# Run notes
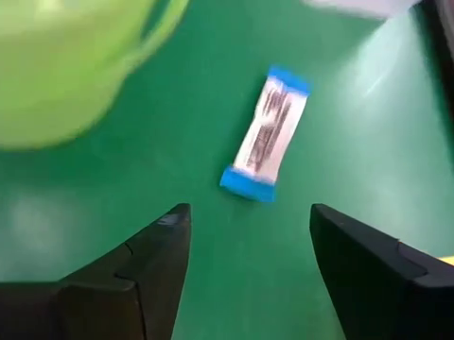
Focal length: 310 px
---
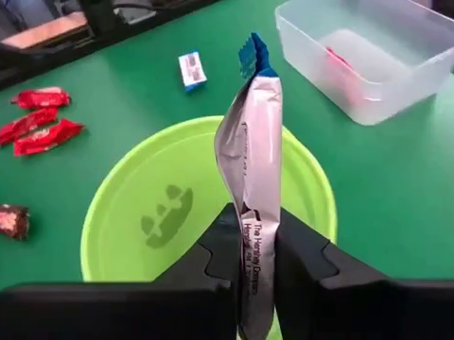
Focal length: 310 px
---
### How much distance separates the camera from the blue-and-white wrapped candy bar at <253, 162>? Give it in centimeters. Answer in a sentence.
I'd say 8.2 centimetres.

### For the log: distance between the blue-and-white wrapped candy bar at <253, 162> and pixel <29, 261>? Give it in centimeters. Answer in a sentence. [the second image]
It's about 32.1 centimetres.

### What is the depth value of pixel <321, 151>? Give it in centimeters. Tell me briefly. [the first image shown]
21.9 centimetres from the camera.

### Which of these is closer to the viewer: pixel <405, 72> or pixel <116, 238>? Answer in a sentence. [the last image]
It looks like pixel <116, 238> is nearer.

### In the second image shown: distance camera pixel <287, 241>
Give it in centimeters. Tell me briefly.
7.7 centimetres, roughly.

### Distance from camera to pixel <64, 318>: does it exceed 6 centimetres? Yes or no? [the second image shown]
No

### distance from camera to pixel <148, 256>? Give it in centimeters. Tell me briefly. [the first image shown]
Approximately 6.8 centimetres.

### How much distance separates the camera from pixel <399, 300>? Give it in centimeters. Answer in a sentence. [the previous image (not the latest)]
That's 6.3 centimetres.

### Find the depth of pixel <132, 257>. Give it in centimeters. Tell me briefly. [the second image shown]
About 22.0 centimetres from the camera.

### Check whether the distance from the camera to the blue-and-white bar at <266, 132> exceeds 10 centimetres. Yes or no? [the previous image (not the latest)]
Yes

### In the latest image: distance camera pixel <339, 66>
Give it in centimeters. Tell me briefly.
Roughly 31.1 centimetres from the viewpoint.

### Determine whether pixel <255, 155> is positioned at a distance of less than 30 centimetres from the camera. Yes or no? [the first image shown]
Yes

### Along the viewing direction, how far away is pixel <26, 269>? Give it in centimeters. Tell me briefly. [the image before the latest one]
Approximately 14.2 centimetres.

